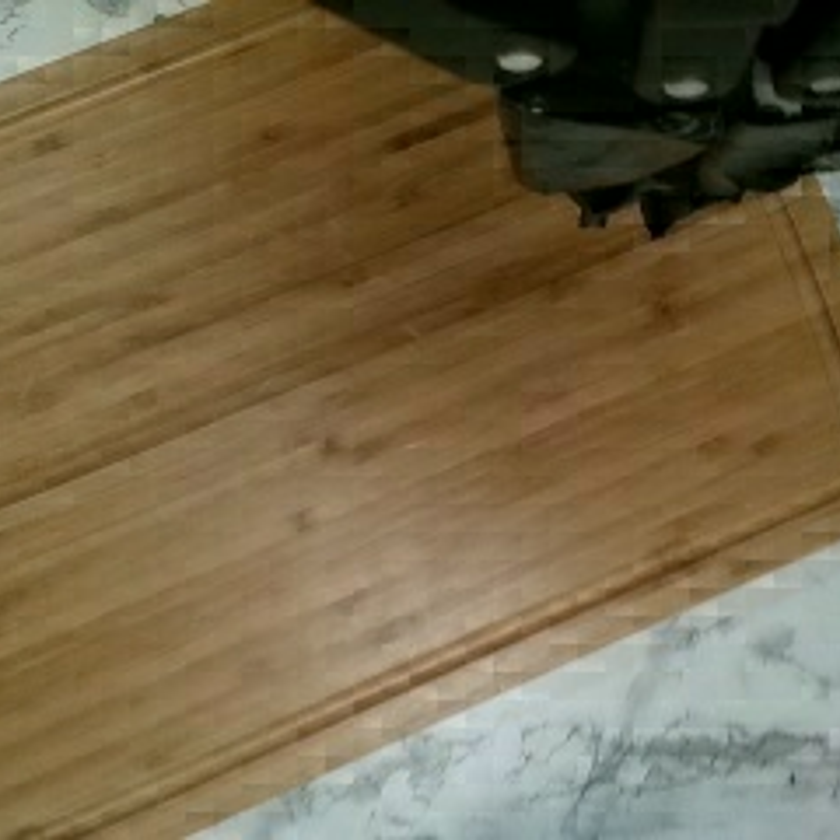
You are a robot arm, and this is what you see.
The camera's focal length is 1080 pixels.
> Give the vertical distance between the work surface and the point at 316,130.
around 0.017 m
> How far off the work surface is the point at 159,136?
around 0.016 m
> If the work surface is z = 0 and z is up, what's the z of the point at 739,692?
around 0.000 m
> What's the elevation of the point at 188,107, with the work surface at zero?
around 0.016 m
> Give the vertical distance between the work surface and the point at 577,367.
around 0.015 m
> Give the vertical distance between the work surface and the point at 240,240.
around 0.016 m
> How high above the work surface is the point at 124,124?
around 0.016 m
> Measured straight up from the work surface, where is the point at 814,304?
around 0.015 m
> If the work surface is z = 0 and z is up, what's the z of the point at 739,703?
around 0.000 m
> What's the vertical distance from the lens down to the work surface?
around 0.427 m
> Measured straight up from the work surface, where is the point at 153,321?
around 0.016 m
